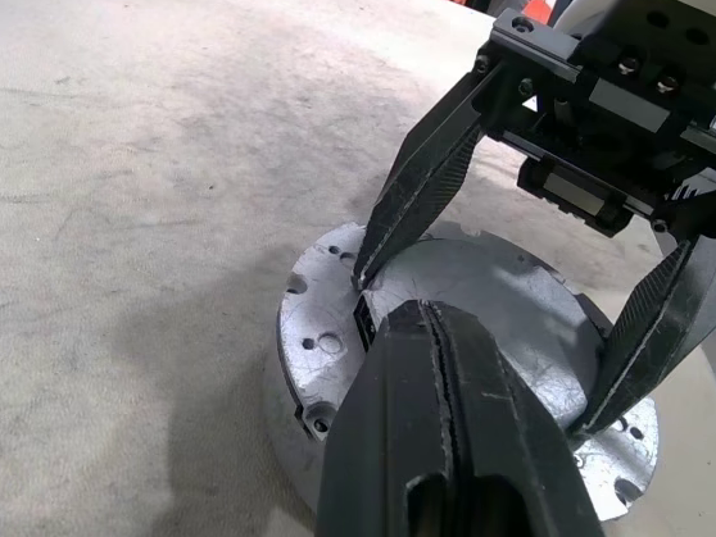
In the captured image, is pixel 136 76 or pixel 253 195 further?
pixel 136 76

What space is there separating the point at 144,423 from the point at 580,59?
132 millimetres

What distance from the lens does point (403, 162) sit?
123 mm

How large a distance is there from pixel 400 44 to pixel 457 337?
33.9cm

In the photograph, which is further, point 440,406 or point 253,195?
point 253,195

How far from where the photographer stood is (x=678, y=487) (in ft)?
0.432

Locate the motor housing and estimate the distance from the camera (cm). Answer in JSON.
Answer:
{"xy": [304, 405], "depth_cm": 9.1}

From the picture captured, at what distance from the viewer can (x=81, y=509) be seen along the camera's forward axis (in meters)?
0.097

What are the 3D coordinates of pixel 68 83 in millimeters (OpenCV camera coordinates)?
(-117, -75, 208)

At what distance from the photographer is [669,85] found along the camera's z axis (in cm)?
11.4

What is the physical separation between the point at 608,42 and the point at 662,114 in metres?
0.022

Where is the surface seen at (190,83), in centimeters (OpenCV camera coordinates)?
(-7.7, -8.6, 23.6)

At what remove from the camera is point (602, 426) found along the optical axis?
0.099 metres

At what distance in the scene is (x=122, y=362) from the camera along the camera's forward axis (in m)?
0.122

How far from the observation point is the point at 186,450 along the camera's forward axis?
11.1 centimetres

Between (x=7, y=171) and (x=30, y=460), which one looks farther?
(x=7, y=171)

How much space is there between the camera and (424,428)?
0.061m

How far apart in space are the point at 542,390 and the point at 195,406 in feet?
0.255
